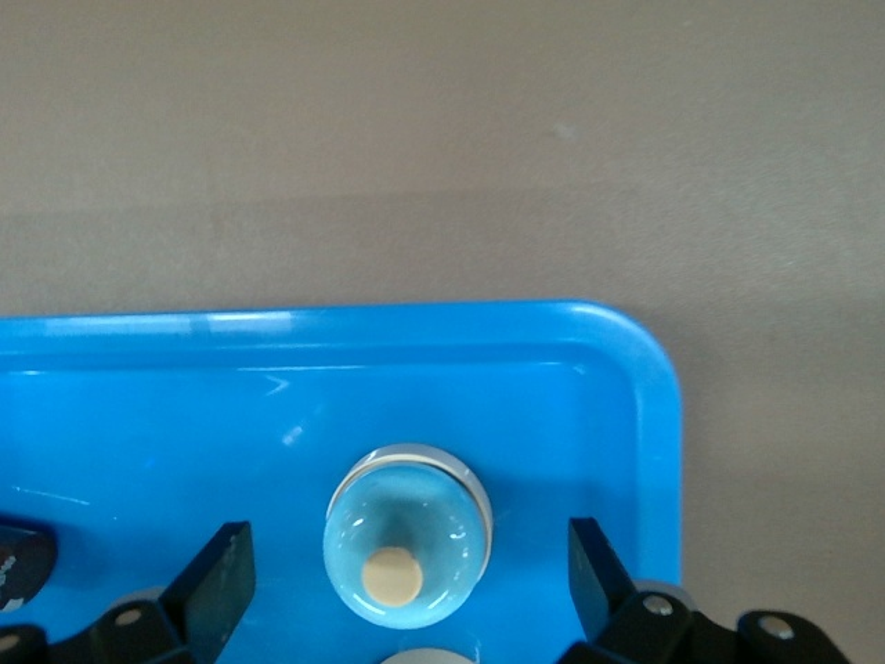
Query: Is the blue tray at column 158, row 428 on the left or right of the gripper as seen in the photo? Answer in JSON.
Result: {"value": "left"}
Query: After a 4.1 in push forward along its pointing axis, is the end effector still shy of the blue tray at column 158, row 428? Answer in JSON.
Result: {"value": false}
